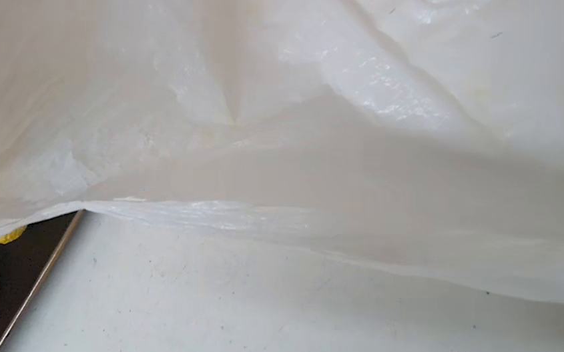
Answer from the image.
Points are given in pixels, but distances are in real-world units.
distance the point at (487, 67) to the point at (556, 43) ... 3.7 cm
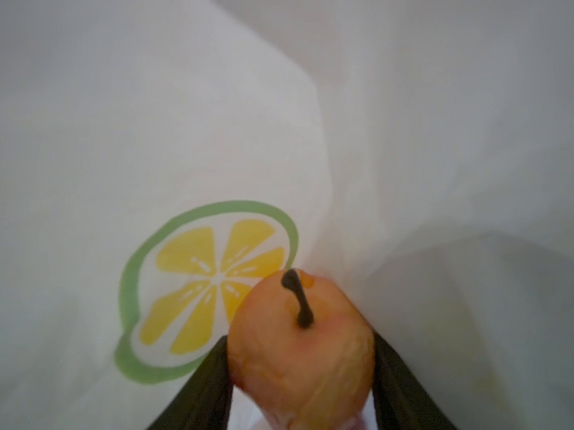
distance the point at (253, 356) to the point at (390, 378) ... 4.0 cm
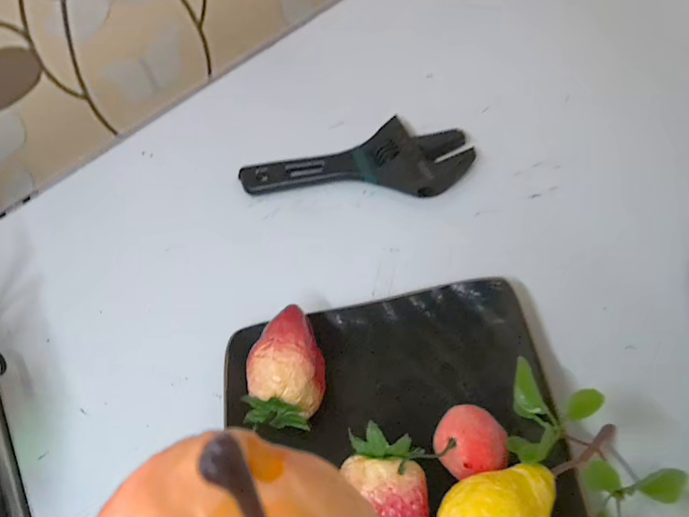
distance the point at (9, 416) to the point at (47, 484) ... 7.3 cm
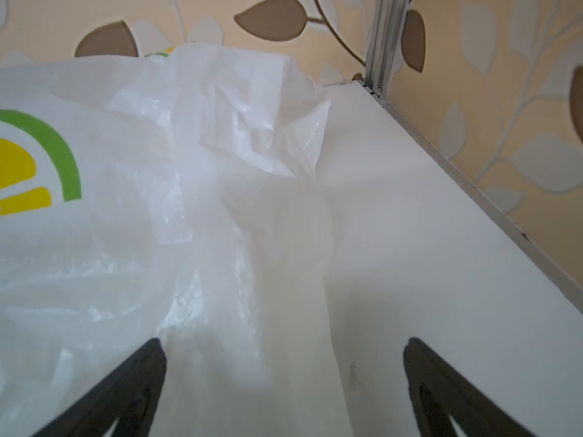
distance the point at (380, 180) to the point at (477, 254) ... 10.8 cm
